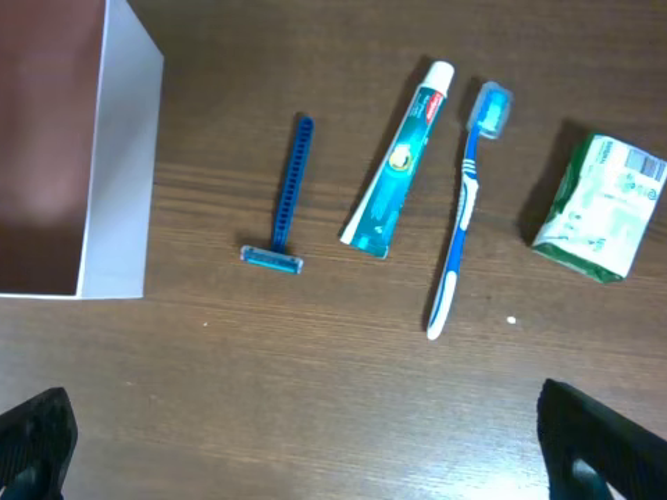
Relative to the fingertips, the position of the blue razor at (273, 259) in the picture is higher.
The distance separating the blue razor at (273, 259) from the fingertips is 230 millimeters.
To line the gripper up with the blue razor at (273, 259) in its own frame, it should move 13 millimeters to the left and 69 millimeters down.
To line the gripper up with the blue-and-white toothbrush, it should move 142 millimeters to the right and 24 millimeters up.
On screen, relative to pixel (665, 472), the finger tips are higher.
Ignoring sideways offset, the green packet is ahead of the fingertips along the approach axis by 200 millimeters.
